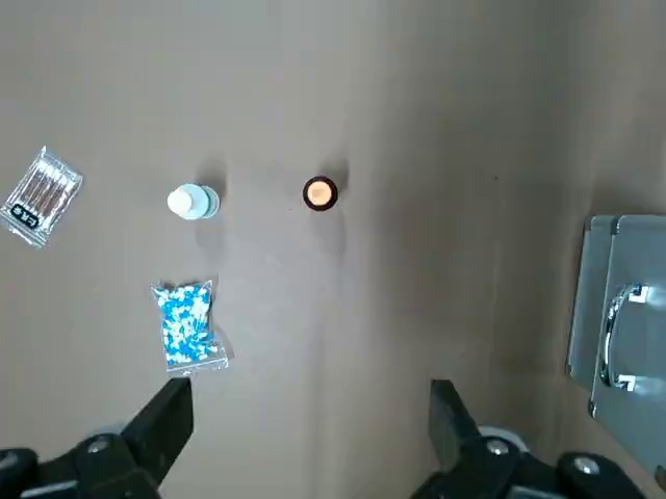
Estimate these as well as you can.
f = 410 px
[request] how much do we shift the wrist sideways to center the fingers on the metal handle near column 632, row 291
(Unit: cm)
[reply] right by 30.3 centimetres
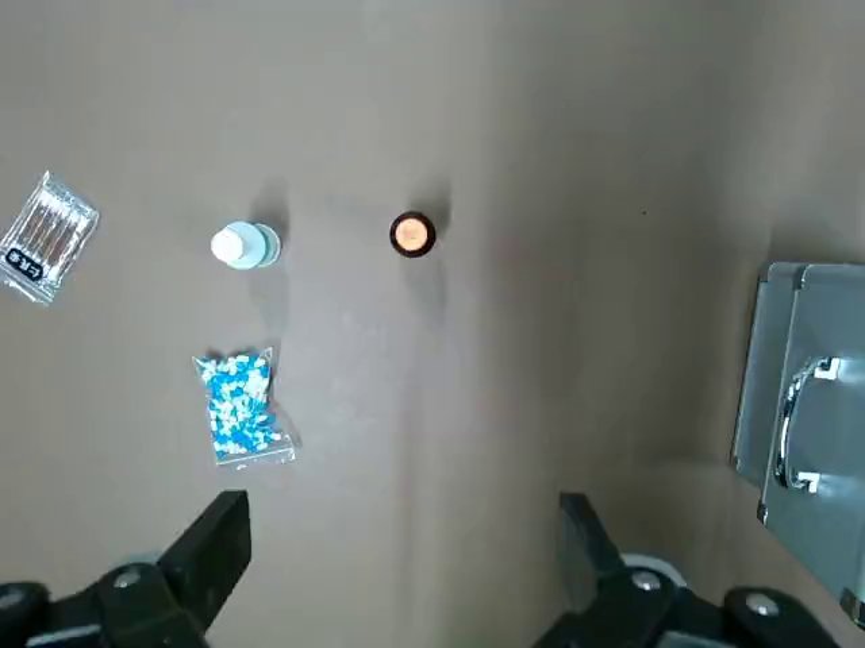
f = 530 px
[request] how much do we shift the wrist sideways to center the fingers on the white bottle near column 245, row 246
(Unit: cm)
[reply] left by 17.4 centimetres
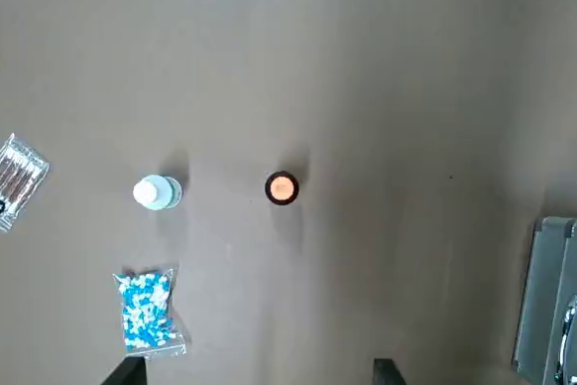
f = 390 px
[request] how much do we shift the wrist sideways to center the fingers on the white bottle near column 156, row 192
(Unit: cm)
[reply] left by 15.3 centimetres
